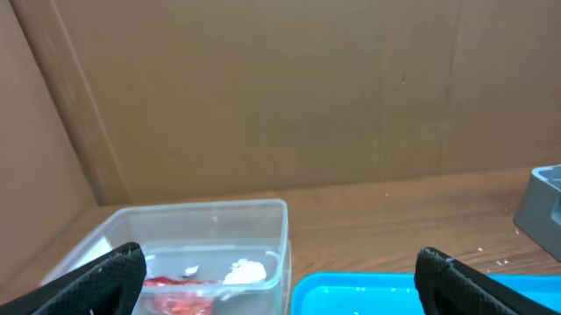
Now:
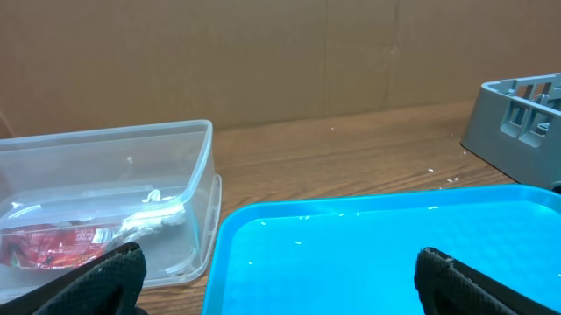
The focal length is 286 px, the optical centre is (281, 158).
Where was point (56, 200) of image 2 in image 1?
[164, 251]
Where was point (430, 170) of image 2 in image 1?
[480, 249]
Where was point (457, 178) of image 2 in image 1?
[506, 261]
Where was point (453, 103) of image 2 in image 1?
[510, 170]
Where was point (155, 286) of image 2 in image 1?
out of view
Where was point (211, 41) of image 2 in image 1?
[283, 120]
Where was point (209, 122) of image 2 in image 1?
[284, 202]
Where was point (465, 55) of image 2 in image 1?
[520, 127]
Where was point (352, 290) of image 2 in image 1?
out of view
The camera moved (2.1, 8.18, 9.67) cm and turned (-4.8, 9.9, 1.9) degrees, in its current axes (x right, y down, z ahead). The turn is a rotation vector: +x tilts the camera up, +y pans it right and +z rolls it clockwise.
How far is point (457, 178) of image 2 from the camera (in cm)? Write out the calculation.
Match in image 1: (506, 261)
Lens distortion: small
With the camera's turn undone = (506, 261) rotated by (4.8, -9.9, -1.9) degrees = (433, 220)
Parallax in y = 220 - 178 = 42 px
Pixels from centre = 220 - 158 = 62 px
Depth = (focal length · move down - pixels from centre · move ahead) / parallax = (286 · 8.18 - 62 · 9.67) / 42 = (2339.48 - 599.54) / 42 = 1739.94 / 42 = 41.4 cm
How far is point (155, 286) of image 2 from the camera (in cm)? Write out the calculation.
Match in image 1: out of view, so can't triangulate
Depth ≈ 28.5 cm
